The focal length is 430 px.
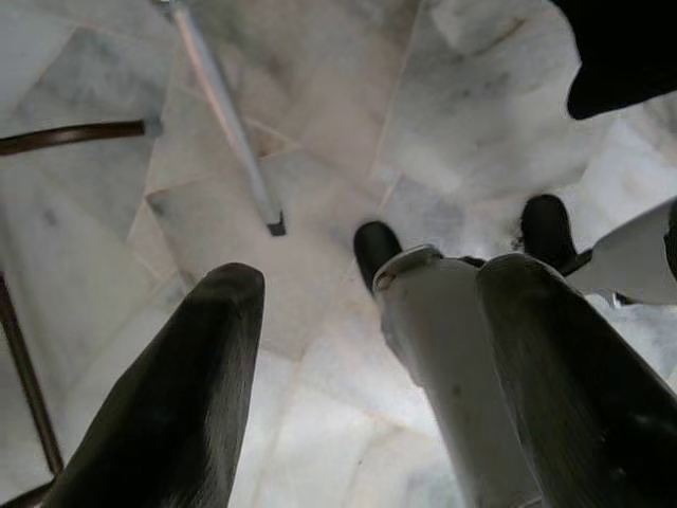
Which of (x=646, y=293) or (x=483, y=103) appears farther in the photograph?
(x=483, y=103)

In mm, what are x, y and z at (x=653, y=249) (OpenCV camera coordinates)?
(264, -3, 360)

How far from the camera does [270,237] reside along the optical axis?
2.050 feet

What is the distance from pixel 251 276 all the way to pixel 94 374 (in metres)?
0.684

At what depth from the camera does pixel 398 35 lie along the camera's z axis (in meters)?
0.595

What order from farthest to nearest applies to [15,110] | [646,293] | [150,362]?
[15,110] → [646,293] → [150,362]

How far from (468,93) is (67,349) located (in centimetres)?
70.6

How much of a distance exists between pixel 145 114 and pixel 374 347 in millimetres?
476

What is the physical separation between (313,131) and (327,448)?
0.483 m

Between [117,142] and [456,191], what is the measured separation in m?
0.494

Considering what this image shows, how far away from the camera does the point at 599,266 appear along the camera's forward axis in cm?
48.2

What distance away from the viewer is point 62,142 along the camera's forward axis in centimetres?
52.0

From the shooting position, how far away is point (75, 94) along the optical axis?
599 mm

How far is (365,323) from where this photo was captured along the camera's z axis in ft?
2.107

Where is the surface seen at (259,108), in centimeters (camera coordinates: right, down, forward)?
(-11.9, -20.5, 60.2)

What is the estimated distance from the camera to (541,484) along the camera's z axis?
0.074 meters

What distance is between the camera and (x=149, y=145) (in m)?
0.608

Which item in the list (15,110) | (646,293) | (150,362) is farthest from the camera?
(15,110)

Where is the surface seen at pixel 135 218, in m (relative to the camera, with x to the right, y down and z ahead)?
(-0.304, -0.050, 0.620)

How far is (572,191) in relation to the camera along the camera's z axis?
0.626m

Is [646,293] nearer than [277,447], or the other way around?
[646,293]

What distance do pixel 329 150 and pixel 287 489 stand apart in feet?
1.744

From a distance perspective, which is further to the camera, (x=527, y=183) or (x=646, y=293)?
(x=527, y=183)
